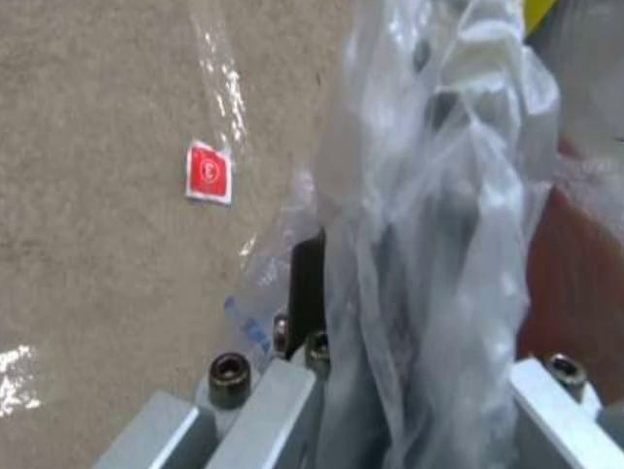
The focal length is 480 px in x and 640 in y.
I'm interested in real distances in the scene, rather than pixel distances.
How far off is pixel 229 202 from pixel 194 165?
0.047m

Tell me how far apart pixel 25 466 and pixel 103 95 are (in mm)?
277

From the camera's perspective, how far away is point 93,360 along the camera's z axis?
0.417 metres

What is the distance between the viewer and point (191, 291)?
46.1 centimetres

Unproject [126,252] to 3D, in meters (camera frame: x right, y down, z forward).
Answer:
(-0.176, 0.013, 0.456)

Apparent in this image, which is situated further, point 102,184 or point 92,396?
point 102,184

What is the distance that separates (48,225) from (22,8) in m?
0.198

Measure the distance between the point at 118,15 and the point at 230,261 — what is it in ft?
0.835

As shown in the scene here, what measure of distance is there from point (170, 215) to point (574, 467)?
0.451 m

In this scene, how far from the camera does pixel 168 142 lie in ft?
1.659

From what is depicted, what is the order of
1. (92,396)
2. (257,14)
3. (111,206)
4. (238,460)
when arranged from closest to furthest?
(238,460) < (92,396) < (111,206) < (257,14)

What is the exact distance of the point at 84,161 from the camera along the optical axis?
1.554 ft

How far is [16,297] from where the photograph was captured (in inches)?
16.38

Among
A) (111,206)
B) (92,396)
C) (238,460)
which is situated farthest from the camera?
(111,206)

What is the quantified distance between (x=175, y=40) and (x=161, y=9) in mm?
37

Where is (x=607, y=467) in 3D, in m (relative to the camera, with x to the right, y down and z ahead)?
(0.043, 0.025, 0.068)

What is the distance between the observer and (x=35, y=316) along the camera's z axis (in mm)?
416

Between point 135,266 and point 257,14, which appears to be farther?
point 257,14

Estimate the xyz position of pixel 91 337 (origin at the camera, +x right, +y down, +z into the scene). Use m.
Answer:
(-0.194, 0.068, 0.423)

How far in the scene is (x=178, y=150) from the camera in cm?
50.6

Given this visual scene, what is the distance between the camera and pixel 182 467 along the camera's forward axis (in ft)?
0.262

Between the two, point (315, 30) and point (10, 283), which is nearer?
point (10, 283)

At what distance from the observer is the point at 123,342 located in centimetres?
42.9
